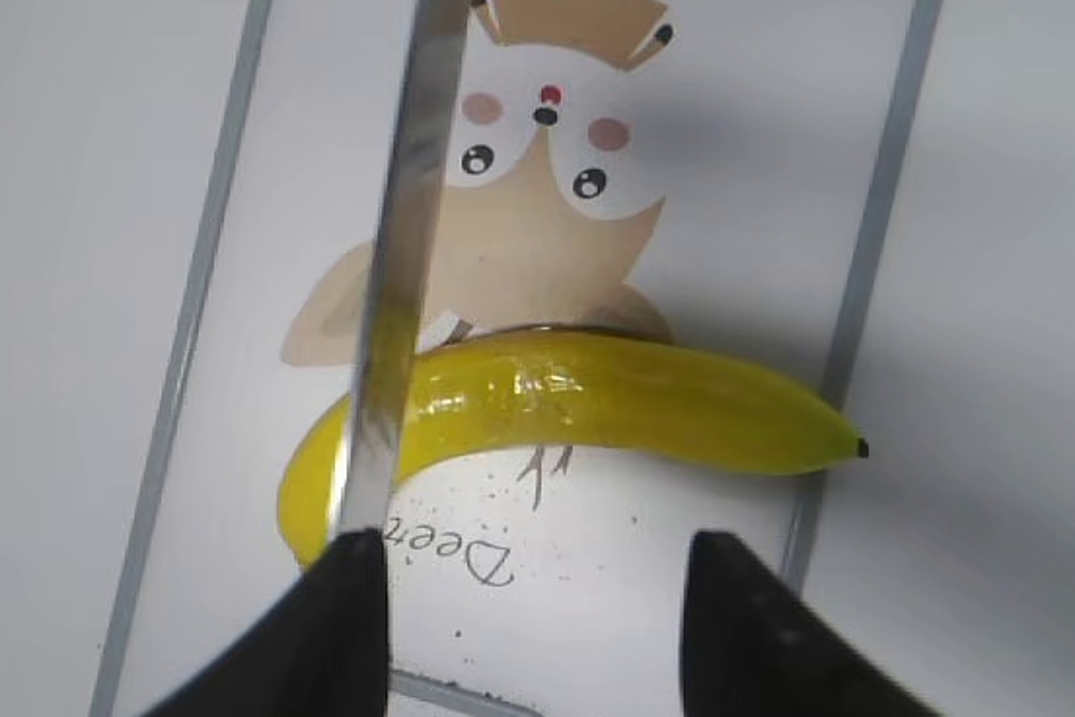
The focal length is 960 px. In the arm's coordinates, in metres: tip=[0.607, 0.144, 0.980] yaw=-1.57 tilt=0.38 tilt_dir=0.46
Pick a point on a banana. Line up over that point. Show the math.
Banana: pixel (520, 386)
Going straight down, the gripper lands at: (620, 435)
Offset right in the picture ≈ -0.031 m
Offset up in the picture ≈ 0.015 m
Picture right, in the arm's axes = (cos(yaw), sin(yaw)) = (cos(-1.57), sin(-1.57)) = (0.001, -1.000)
Picture up, in the arm's axes = (-sin(yaw), cos(yaw)) = (1.000, 0.001)
Move = offset right · picture right + offset up · picture up = -0.031 · (0.001, -1.000) + 0.015 · (1.000, 0.001) = (0.015, 0.031) m
Target = tip + move = (0.607, 0.144) + (0.015, 0.031) = (0.622, 0.175) m
Length of the move = √(0.015² + 0.031²) = 0.034 m
Lined up already (within 0.02 m)? 0.034 ≥ 0.02, so no
